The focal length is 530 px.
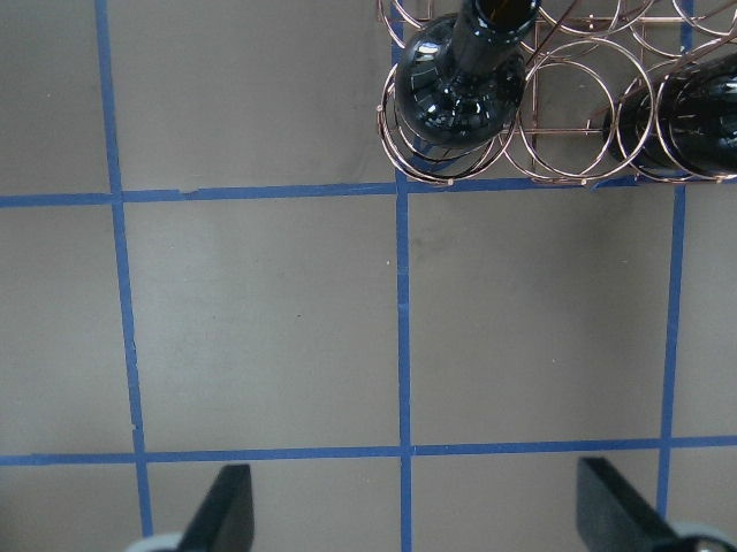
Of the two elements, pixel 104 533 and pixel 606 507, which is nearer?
pixel 606 507

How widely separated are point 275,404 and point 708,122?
0.392 meters

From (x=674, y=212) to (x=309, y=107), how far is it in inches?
12.72

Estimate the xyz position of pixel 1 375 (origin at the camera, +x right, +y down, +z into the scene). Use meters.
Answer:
(-0.339, 0.094, 0.480)

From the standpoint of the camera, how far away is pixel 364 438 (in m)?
0.488

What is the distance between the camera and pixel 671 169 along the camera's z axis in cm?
38.0

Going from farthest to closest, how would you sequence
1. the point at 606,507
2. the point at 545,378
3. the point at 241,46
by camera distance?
the point at 545,378
the point at 241,46
the point at 606,507

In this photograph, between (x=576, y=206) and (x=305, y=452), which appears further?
(x=305, y=452)

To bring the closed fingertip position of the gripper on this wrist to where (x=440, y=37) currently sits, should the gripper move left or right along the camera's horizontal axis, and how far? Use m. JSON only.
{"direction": "right", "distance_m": 0.022}

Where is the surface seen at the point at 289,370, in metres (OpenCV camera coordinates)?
(-0.077, 0.089, 0.479)

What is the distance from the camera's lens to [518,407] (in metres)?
0.482

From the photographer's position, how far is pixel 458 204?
455 millimetres

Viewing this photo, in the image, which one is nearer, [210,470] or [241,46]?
[241,46]

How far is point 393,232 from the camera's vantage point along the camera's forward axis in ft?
1.507

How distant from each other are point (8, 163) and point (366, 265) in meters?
0.318

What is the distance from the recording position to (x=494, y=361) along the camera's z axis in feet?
1.561

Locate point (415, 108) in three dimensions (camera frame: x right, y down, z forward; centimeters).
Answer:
(2.1, -8.9, 28.7)

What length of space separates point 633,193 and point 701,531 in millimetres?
329

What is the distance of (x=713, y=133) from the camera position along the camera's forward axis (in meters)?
0.300

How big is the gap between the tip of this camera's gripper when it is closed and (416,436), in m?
0.341

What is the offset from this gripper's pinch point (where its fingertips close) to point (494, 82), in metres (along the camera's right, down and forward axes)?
(0.049, -0.156, 0.109)

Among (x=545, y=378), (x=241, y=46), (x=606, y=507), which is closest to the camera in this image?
(x=606, y=507)

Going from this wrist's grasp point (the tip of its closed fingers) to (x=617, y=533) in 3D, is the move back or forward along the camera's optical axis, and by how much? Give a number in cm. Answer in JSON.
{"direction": "back", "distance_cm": 3.9}

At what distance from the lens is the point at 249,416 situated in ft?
1.592

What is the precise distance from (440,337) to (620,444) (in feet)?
0.640

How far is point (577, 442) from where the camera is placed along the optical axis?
487 millimetres

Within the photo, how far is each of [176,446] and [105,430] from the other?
0.219ft
